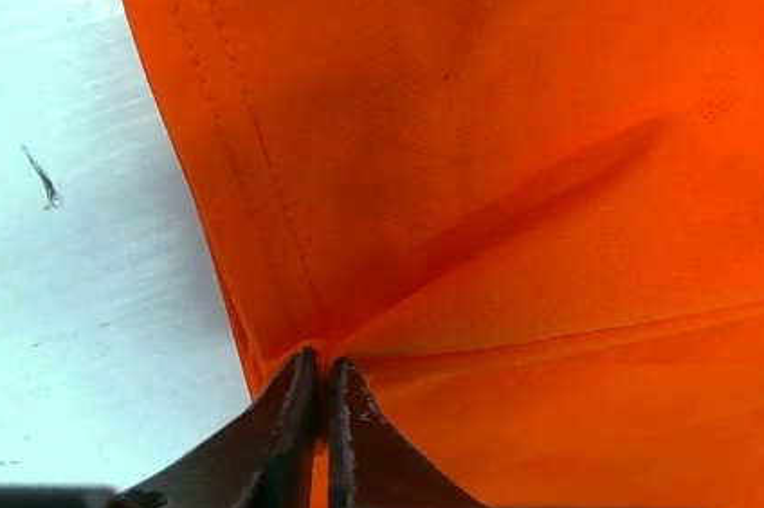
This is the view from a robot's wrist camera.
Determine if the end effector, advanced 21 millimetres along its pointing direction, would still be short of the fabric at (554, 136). Yes.
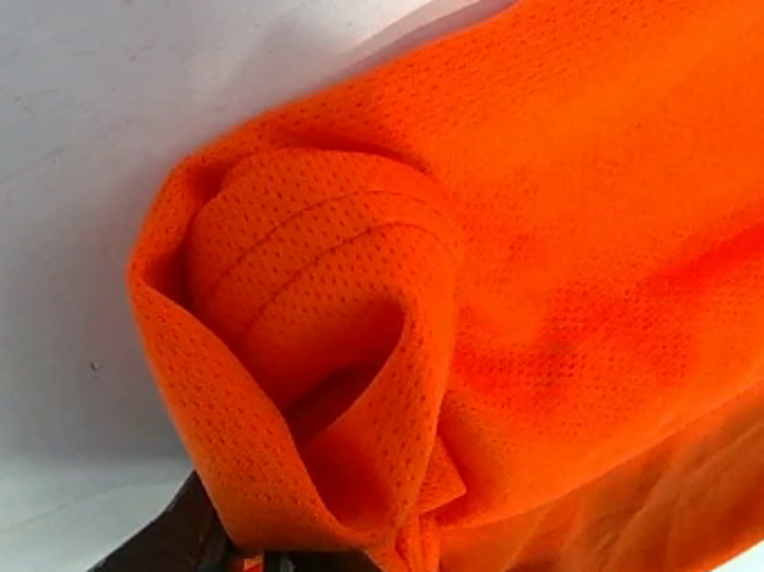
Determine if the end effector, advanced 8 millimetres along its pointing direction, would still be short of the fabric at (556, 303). Yes.
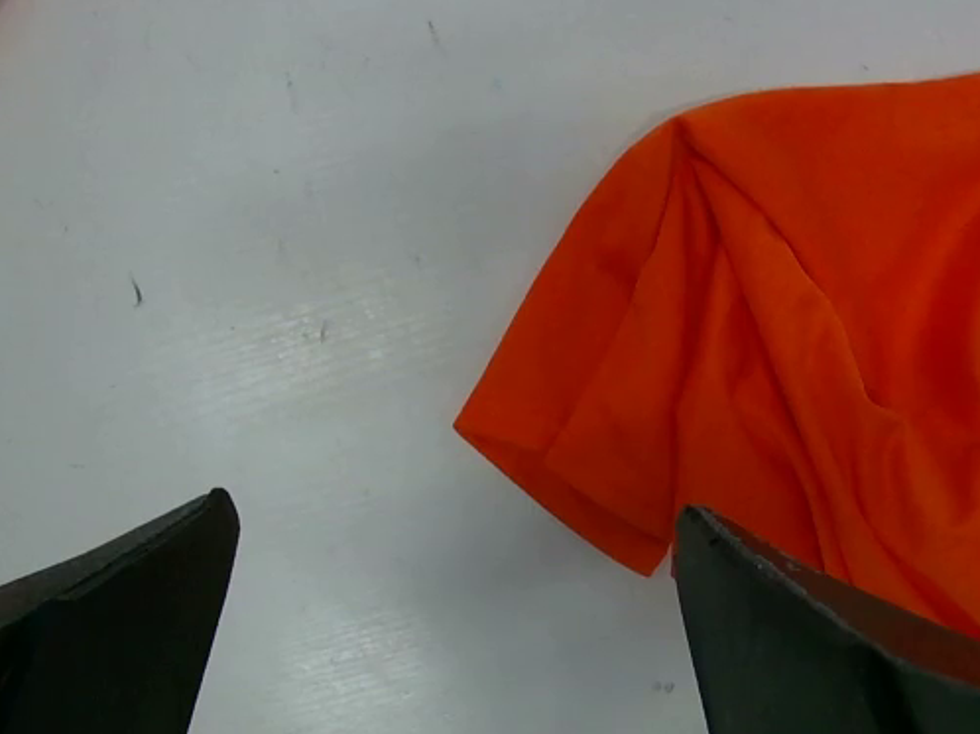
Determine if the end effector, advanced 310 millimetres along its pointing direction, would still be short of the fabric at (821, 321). No.
